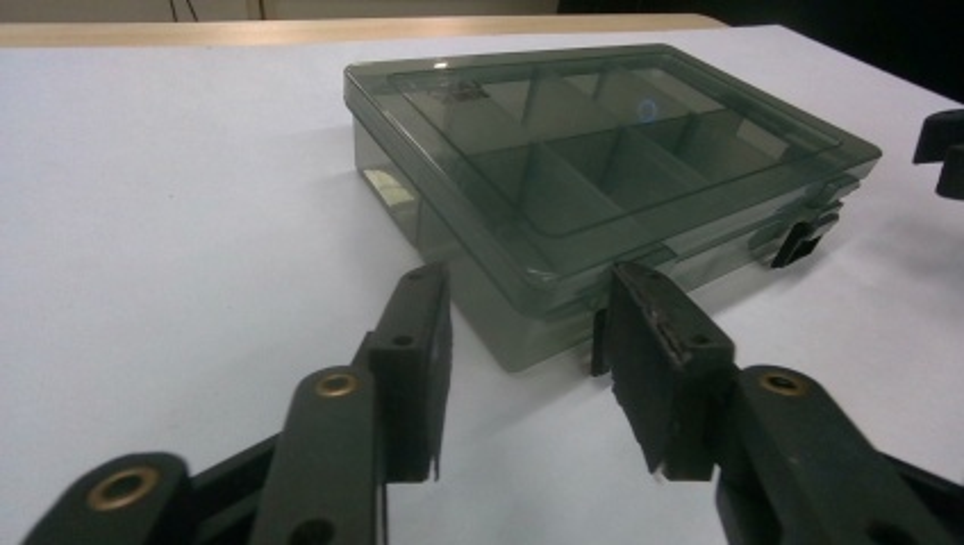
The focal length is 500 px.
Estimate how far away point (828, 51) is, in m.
0.513
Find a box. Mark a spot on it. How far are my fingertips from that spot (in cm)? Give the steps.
Where the fingertips would meet: pixel (524, 305), depth ≈ 11.4 cm
Box: pixel (553, 164), depth ≈ 17.2 cm
Ahead = object depth - fingertip depth = 17.2 - 11.4 = 5.8 cm
Right of the fingertips ≈ 1.5 cm
Down from the fingertips ≈ -4.5 cm
Straight-line distance = √(ahead² + right² + down²) = √(5.8² + 1.5² + (-4.5)²) = 7.5 cm
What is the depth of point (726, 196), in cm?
17.0
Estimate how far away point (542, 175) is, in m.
0.166
